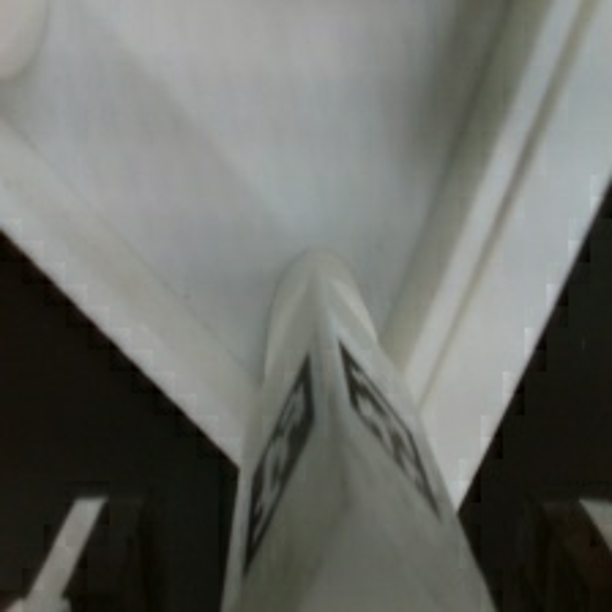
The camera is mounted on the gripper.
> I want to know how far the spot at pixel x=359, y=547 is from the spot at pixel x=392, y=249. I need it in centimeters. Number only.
10.2
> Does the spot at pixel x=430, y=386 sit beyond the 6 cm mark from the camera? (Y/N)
Y
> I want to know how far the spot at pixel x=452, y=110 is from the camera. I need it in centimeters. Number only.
14.1
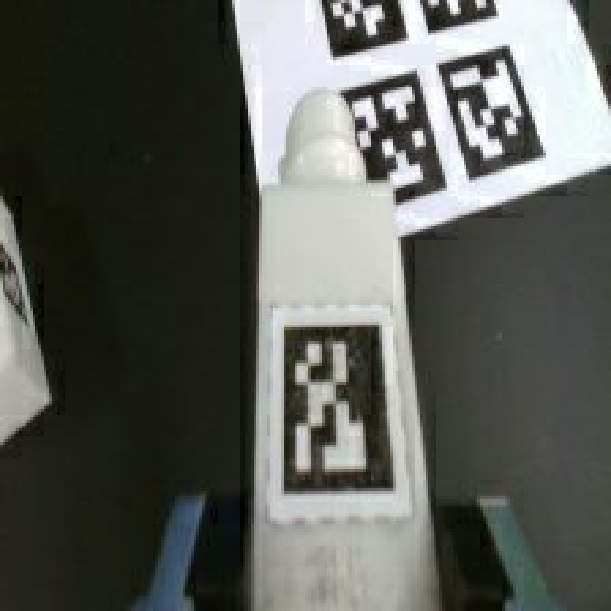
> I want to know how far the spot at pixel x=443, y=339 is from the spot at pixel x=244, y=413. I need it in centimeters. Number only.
9.8
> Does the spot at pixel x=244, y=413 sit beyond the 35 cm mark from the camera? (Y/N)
N
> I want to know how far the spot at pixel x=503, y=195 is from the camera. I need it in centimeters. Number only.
23.5
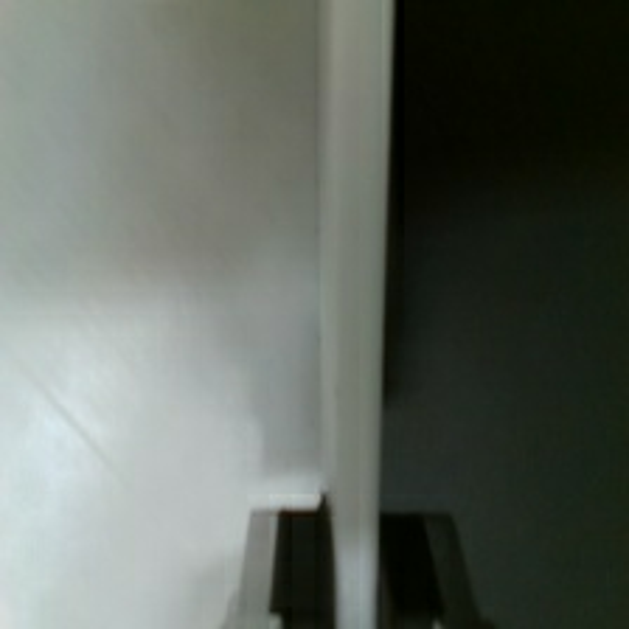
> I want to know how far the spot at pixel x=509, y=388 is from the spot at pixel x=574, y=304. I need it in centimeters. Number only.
2.0
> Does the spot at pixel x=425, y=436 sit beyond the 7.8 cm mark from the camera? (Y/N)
Y
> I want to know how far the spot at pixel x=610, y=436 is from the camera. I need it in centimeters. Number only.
12.6
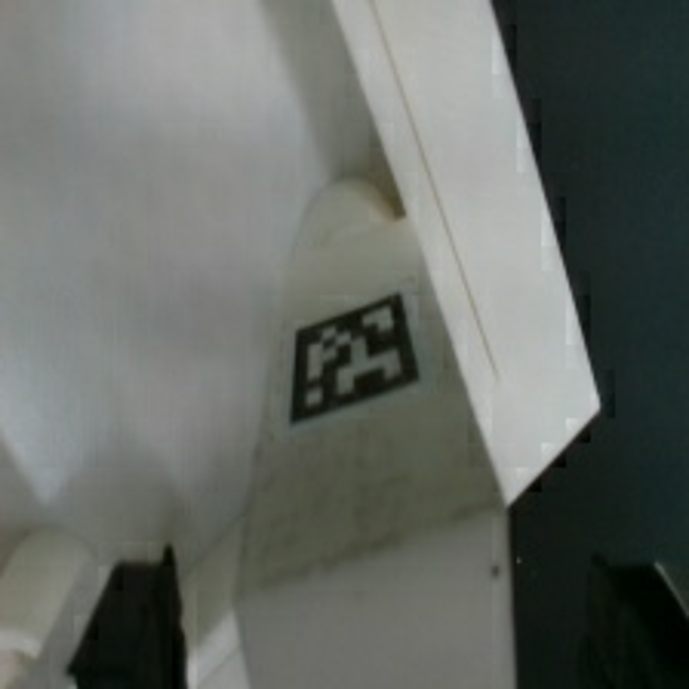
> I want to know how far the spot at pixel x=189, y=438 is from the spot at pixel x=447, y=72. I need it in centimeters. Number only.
10.0
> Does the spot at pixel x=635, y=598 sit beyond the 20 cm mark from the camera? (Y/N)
N
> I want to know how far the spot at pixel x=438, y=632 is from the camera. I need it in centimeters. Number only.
6.0
